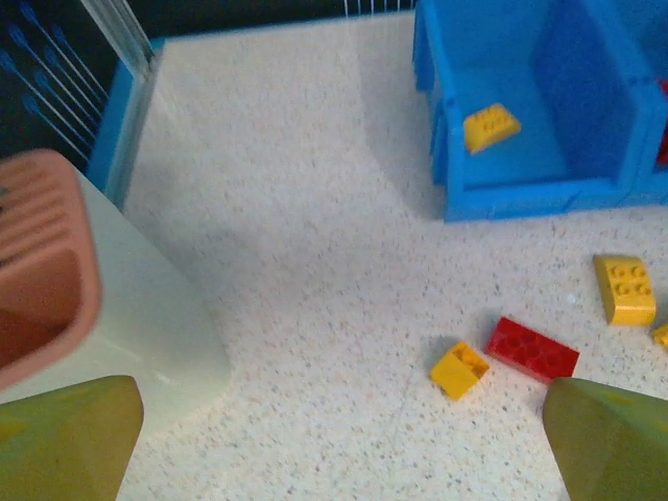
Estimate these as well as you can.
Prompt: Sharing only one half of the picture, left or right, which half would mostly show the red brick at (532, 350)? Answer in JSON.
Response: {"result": "right"}

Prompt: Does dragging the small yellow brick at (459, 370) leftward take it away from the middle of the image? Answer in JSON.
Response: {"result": "no"}

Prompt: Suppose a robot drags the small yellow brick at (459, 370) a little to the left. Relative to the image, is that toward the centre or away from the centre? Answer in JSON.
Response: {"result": "toward the centre"}

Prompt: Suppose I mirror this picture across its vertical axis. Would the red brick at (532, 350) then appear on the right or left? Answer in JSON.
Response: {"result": "left"}

